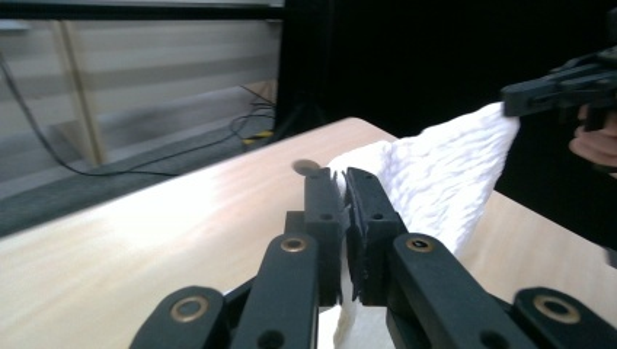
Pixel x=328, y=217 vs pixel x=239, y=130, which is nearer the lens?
Pixel x=328, y=217
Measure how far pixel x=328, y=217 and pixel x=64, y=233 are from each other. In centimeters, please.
~38.8 cm
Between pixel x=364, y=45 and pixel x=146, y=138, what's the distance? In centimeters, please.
~116.2 cm
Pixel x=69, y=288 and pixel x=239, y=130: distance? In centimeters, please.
~163.6 cm
